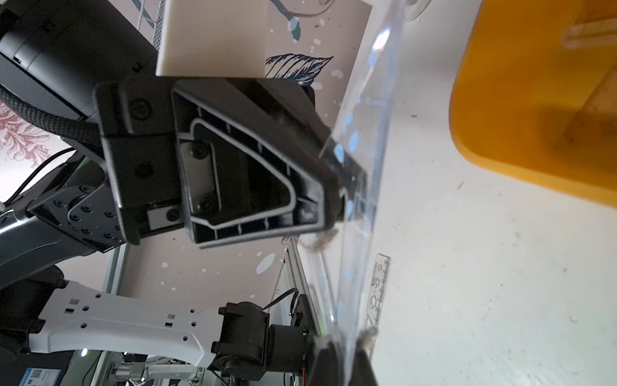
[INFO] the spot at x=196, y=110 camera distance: 110 millimeters
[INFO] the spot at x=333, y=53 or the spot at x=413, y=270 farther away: the spot at x=333, y=53
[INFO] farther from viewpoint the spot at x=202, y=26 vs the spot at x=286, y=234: the spot at x=202, y=26
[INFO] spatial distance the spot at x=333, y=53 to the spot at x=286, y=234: 630 millimeters
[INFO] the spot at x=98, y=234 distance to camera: 237 millimeters
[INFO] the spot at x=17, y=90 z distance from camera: 166 millimeters
